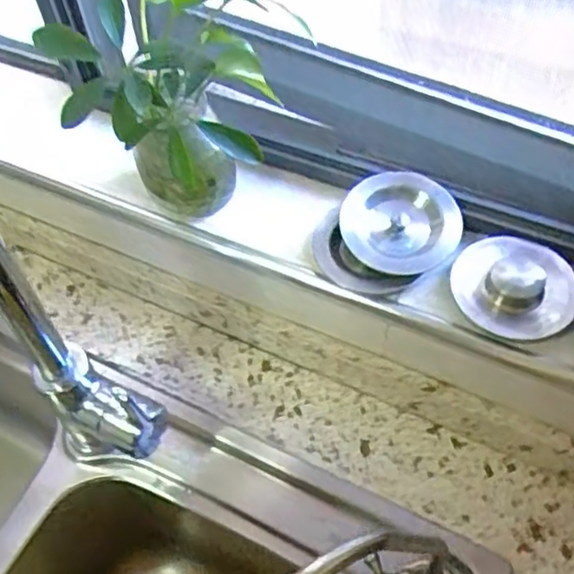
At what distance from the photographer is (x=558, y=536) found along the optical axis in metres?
0.489

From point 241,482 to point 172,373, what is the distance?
113mm

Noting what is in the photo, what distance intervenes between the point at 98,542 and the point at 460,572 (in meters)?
0.350

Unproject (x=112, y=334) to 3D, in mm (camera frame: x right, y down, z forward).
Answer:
(-160, 43, 597)

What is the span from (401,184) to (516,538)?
271 mm

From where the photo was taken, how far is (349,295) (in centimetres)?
49.5

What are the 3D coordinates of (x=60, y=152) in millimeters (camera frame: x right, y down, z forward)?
(-260, -155, 740)

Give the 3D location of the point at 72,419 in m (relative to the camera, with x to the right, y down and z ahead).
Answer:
(-0.158, 0.097, 0.482)

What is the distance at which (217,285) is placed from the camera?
0.568m

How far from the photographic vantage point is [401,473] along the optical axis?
517mm

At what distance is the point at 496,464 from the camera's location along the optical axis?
0.521 m

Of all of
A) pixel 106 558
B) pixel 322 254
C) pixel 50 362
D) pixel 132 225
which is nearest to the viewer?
pixel 50 362

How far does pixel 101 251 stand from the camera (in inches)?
23.71

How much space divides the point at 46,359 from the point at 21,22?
39.7cm

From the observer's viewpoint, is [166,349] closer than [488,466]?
No

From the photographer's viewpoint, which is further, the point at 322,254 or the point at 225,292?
the point at 225,292

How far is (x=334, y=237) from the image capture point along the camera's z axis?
1.642ft

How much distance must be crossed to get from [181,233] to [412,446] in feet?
0.824

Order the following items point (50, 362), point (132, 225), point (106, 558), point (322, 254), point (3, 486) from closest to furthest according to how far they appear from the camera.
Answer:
point (50, 362), point (322, 254), point (132, 225), point (106, 558), point (3, 486)

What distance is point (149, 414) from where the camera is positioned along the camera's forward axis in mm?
476

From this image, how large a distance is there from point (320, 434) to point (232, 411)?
0.075 meters

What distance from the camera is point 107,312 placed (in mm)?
609
